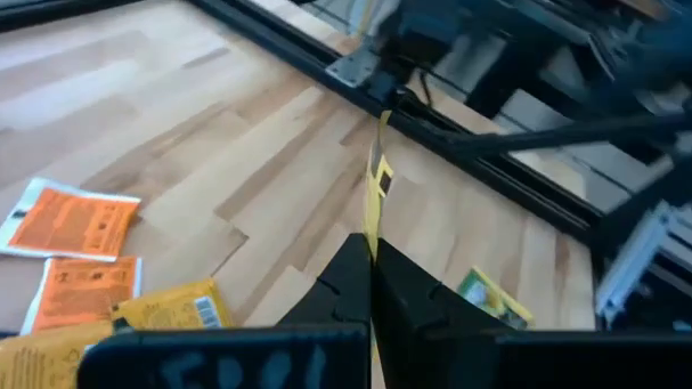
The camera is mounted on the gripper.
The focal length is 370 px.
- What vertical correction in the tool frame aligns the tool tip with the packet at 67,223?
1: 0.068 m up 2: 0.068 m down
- 2: 0.068 m down
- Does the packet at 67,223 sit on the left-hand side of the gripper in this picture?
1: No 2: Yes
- 2: Yes
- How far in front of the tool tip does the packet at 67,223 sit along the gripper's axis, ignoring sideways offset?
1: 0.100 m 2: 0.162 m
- 2: 0.162 m
